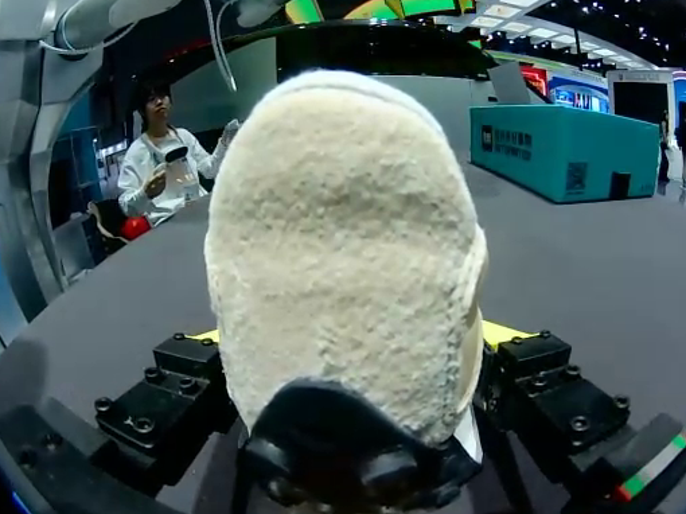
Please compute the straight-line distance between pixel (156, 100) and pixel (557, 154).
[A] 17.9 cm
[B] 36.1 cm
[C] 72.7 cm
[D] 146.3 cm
[D] 146.3 cm
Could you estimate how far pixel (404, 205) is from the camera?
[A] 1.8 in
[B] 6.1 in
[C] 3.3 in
[A] 1.8 in
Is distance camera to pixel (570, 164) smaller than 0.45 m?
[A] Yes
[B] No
[A] Yes
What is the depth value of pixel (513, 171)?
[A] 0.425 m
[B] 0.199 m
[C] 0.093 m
[A] 0.425 m
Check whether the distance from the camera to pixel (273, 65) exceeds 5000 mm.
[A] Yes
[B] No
[B] No
